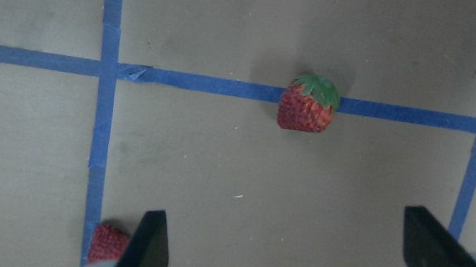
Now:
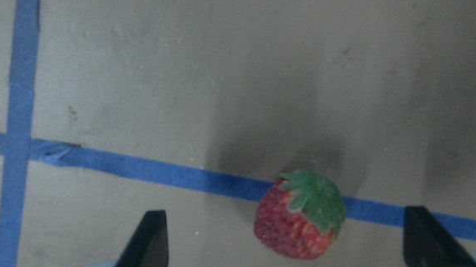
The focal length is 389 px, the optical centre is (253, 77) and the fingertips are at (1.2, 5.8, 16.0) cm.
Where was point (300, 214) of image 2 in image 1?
[309, 96]
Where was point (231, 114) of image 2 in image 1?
[257, 39]
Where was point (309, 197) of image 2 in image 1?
[314, 86]
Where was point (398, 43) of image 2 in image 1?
out of view
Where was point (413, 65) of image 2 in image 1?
[382, 0]
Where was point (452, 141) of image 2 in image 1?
[413, 53]
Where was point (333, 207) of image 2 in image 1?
[331, 93]
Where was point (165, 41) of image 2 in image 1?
out of view
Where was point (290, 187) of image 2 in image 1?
[301, 82]
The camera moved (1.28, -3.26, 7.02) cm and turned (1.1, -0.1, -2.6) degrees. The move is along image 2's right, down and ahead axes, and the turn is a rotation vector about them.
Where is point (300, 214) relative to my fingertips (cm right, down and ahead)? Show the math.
In image 1: (309, 96)
Lens distortion: small
Without the rotation = (309, 96) rotated by (-1.1, 0.1, 2.6) degrees = (309, 106)
Shift in y = 106 - 214 = -108 px
Pixels from centre = 106 - 77 = 29 px
Depth = (focal length * move down - pixels from centre * move ahead) / shift = (389 * (-3.26) - 29 * 7.02) / (-108) = (-1268.14 - 203.58) / (-108) = -1471.72 / (-108) = 13.6 cm
Right of the camera = (x - centre x) * depth / focal length = (300 - 253) * 13.6 / 389 = 1.6 cm
Down from the camera = (y - centre y) * depth / focal length = (214 - 77) * 13.6 / 389 = 4.8 cm
Offset = (right, down, depth) - fingertips = (1.6, 4.8, 13.6) - (1.2, 5.8, 16.0) = (0.4, -1.0, -2.4) cm
Is that point where the fingertips would close? maybe
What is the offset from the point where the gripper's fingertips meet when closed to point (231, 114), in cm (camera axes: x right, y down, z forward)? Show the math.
In image 1: (257, 39)
Lens distortion: small
Without the rotation = (257, 39) rotated by (-1.1, 0.1, 2.6) degrees = (259, 47)
Shift in y = 47 - 114 = -67 px
Pixels from centre = 47 - 77 = -30 px
Depth = (focal length * move down - pixels from centre * move ahead) / shift = (389 * (-3.26) - (-30) * 7.02) / (-67) = (-1268.14 - (-210.6)) / (-67) = -1057.54 / (-67) = 15.8 cm
Right of the camera = (x - centre x) * depth / focal length = (231 - 253) * 15.8 / 389 = -0.9 cm
Down from the camera = (y - centre y) * depth / focal length = (114 - 77) * 15.8 / 389 = 1.5 cm
Offset = (right, down, depth) - fingertips = (-0.9, 1.5, 15.8) - (1.2, 5.8, 16.0) = (-2.1, -4.3, -0.2) cm
Is that point where the fingertips would close? no
